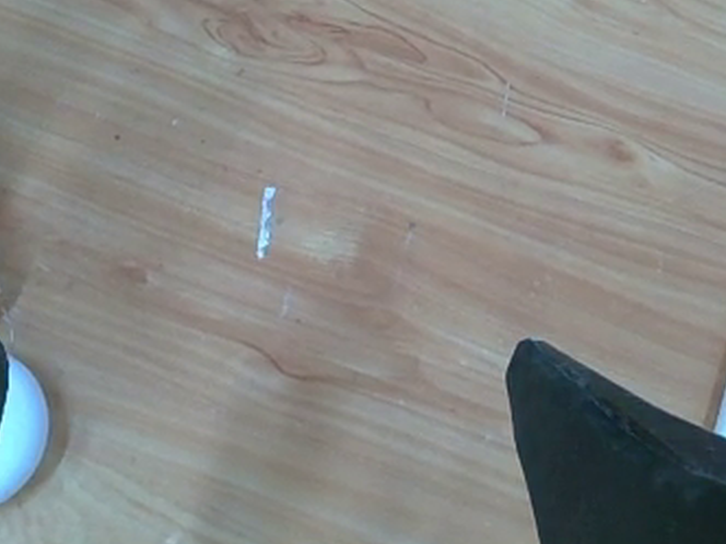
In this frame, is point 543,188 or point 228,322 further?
point 543,188

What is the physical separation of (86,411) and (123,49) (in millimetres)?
129

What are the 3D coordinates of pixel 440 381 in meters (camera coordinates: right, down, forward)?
(0.025, 0.036, 0.285)

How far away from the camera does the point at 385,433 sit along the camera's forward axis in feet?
0.907

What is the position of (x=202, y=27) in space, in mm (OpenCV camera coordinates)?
(-59, -90, 305)

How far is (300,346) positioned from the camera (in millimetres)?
279

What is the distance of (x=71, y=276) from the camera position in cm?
27.0

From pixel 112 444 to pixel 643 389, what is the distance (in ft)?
0.582

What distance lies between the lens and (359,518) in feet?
0.878

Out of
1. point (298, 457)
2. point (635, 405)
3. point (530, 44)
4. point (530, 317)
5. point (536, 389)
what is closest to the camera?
point (635, 405)

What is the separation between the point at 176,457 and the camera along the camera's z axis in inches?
10.29

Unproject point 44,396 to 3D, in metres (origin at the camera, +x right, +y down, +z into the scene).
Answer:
(-0.099, 0.039, 0.259)

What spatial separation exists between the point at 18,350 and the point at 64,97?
3.54 inches

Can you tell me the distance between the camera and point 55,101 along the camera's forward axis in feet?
0.939

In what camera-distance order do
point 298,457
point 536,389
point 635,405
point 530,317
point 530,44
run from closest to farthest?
1. point 635,405
2. point 536,389
3. point 298,457
4. point 530,317
5. point 530,44

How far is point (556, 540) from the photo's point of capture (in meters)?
0.130

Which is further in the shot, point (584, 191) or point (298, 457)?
point (584, 191)

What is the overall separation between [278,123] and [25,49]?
9.4cm

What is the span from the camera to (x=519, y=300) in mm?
299

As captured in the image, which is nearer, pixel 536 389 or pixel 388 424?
pixel 536 389

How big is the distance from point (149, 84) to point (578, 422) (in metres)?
0.222

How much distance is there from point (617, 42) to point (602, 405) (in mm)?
256

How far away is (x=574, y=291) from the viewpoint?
30.4 centimetres
